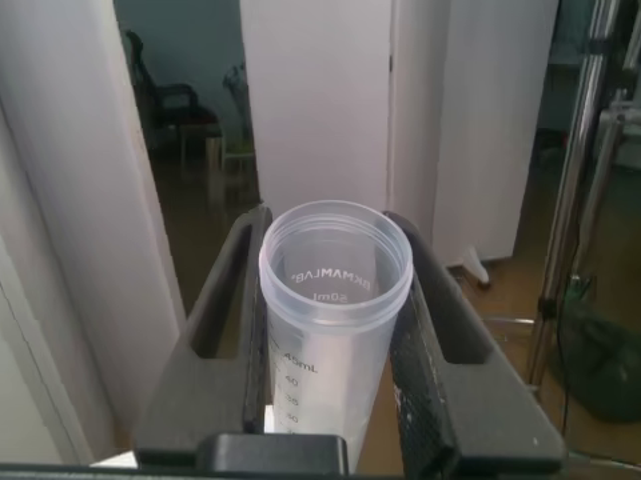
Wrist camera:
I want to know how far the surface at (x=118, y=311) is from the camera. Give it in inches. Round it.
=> approx. 39 in
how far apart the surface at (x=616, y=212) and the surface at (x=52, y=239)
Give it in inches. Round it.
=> approx. 101 in
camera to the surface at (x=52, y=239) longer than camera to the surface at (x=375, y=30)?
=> no
